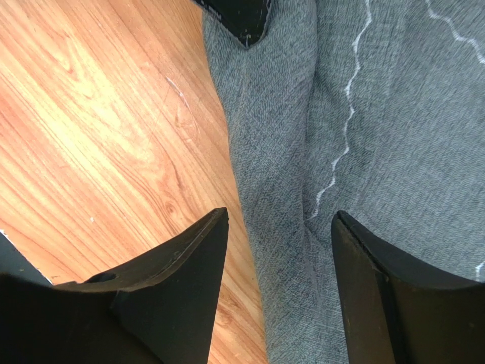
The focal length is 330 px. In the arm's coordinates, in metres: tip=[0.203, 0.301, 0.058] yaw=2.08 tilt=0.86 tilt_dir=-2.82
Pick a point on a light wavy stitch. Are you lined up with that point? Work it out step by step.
Light wavy stitch: pixel (446, 19)
Where the gripper would land if lowered straight down: (272, 214)
Gap right in the image ≈ 0.117 m
Gap up in the image ≈ 0.116 m
Image right, in the arm's axes = (cos(yaw), sin(yaw)) = (cos(2.08), sin(2.08)) = (-0.487, 0.873)
Image up, in the arm's axes = (-sin(yaw), cos(yaw)) = (-0.873, -0.487)
Move = gap right × image right + gap up × image up = 0.117 × (-0.487, 0.873) + 0.116 × (-0.873, -0.487) = (-0.158, 0.046) m
New position = tip + move = (0.203, 0.301) + (-0.158, 0.046) = (0.045, 0.347) m
Length of the move = √((-0.158)² + 0.046²) = 0.165 m
Lined up (within 0.02 m)? 0.165 ≥ 0.02, so no
